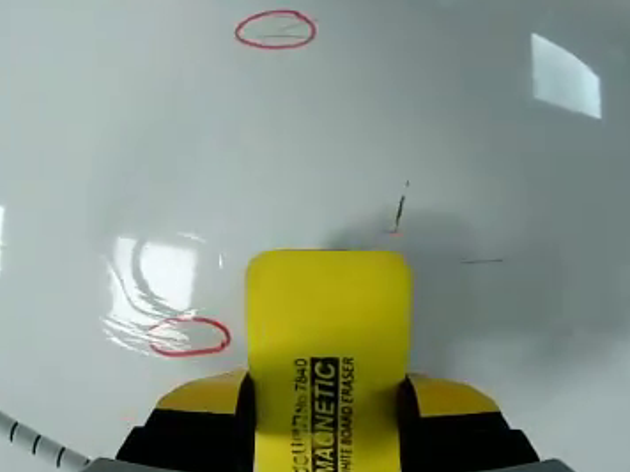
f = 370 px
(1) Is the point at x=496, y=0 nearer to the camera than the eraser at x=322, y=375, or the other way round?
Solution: The eraser at x=322, y=375.
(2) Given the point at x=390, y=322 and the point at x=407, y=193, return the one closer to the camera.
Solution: The point at x=390, y=322.
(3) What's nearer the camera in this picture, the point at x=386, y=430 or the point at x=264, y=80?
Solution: The point at x=386, y=430.
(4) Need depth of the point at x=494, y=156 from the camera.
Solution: 160 millimetres.
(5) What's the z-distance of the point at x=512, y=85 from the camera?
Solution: 159 millimetres.
